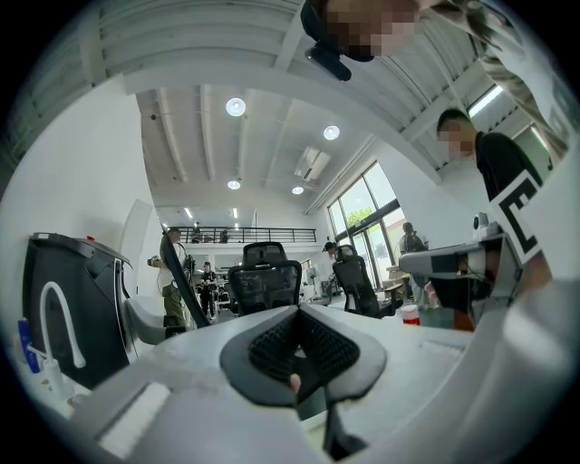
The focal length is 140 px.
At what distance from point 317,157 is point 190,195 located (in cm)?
563.6

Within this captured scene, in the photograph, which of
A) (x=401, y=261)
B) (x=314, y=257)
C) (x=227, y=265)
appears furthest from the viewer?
(x=314, y=257)

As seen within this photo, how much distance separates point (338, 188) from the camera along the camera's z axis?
5450mm

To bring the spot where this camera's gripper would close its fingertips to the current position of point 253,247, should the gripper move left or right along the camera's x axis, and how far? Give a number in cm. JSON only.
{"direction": "left", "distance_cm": 28.2}

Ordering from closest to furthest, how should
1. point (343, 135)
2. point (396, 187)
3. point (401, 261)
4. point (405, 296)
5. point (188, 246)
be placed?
point (401, 261) → point (405, 296) → point (396, 187) → point (343, 135) → point (188, 246)

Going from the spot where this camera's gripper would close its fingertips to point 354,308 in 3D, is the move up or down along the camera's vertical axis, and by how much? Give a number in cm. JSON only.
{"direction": "down", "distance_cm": 65.2}

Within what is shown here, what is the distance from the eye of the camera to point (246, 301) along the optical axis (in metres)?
0.84

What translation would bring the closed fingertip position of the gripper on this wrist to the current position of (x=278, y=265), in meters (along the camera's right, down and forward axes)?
(-0.110, 0.141, 0.767)

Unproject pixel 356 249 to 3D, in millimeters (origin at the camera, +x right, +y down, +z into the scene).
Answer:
(2433, 554, 5052)

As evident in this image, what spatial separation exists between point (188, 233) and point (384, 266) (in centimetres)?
755.6

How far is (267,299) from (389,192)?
449.8cm

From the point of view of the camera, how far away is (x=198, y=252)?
4.86m

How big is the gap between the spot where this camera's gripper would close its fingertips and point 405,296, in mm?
3574

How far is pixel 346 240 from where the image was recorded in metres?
5.52

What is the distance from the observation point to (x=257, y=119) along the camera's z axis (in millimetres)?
3610

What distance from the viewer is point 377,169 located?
12.833 feet

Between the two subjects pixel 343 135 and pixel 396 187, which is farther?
pixel 343 135

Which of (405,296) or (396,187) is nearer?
(405,296)

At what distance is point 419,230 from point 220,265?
7.06 m

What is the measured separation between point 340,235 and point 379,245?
6.384ft

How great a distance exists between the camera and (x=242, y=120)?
3452 mm

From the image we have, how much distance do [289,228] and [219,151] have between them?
15.182ft

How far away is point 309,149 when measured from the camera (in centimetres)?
426.7

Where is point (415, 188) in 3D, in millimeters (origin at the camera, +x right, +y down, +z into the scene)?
(3017, -1165, 2643)

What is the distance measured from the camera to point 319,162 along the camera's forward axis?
478.9cm

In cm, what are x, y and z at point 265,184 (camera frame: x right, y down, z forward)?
(-144.2, -252.7, 641.4)

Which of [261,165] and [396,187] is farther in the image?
[261,165]
